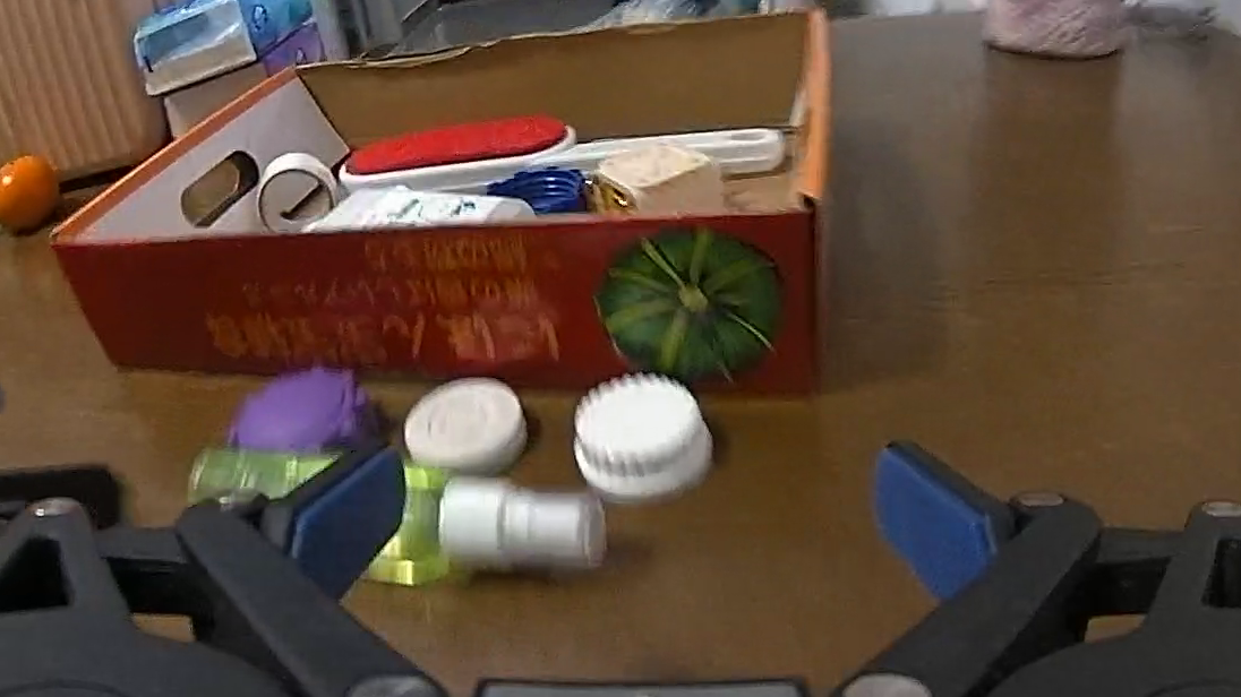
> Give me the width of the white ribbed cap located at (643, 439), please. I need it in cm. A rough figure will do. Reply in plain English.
4 centimetres or so.
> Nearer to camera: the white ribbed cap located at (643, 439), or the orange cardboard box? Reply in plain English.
The white ribbed cap, by the look of it.
